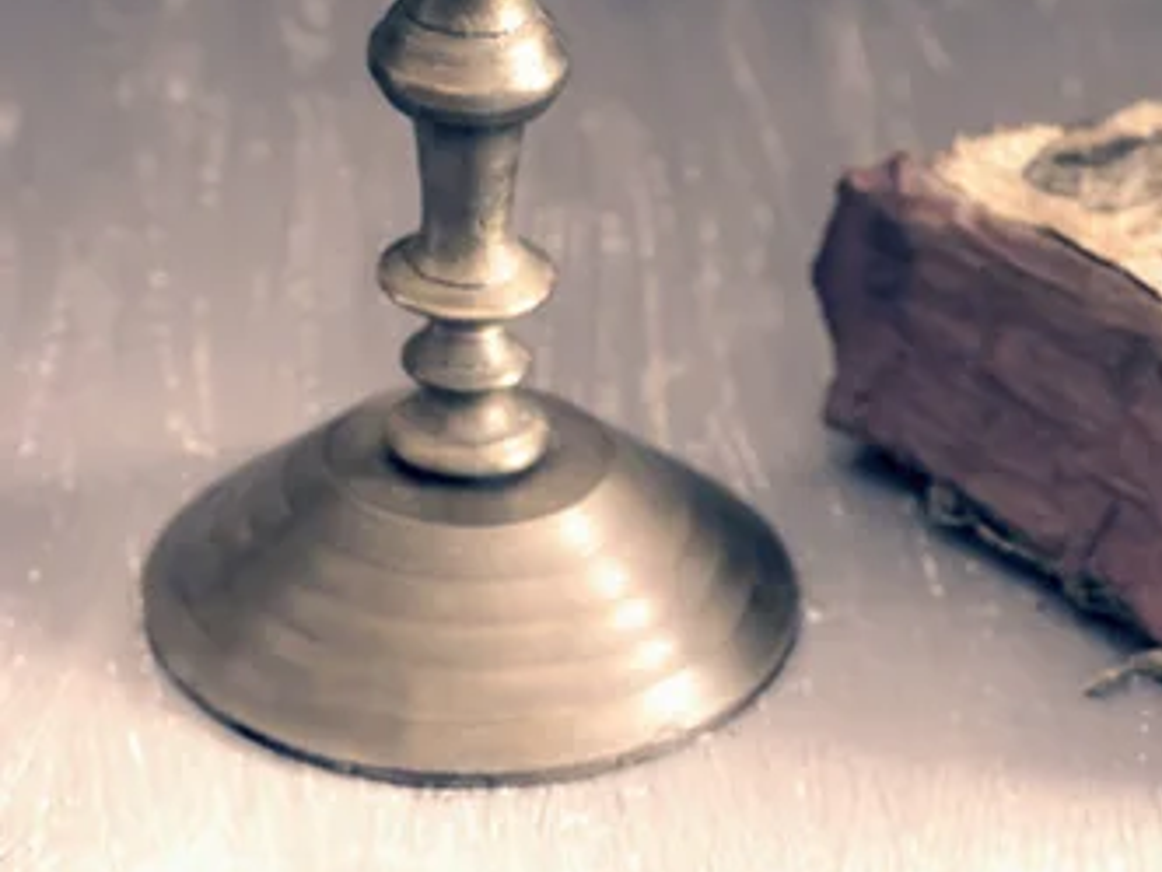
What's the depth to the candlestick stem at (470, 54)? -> 93 centimeters.
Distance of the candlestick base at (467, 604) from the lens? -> 95 centimeters.
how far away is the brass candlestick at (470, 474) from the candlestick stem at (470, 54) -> 7 centimeters.
